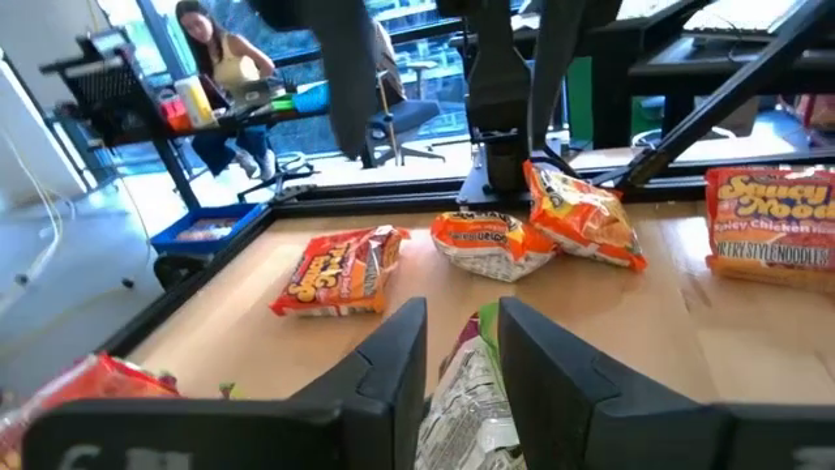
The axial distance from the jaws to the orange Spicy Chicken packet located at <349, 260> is 31.4 cm.
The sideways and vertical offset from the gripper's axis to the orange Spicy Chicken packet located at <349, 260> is 8.7 cm left and 11.8 cm down.
